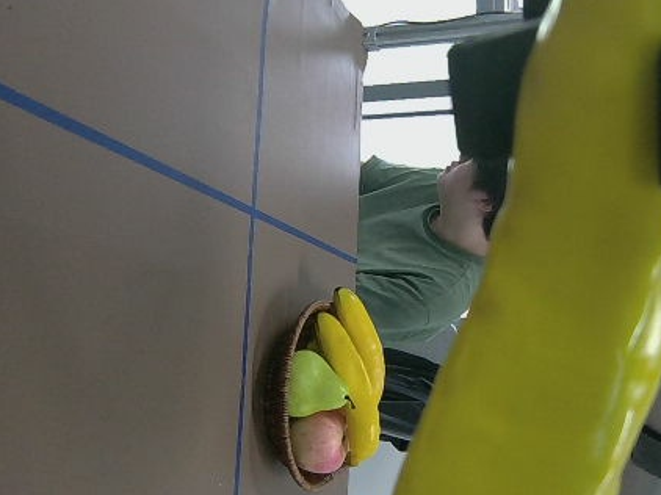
In the photo, is the green pear further right or further left than the gripped banana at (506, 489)?
(A) left
(B) right

A

The gripped banana is staying where it is; to get the green pear there, must it go farther from the camera or closer to it?
(A) closer
(B) farther

A

Assess: is the green pear narrow enough for a finger spread of 25 mm?
(A) Yes
(B) No

B

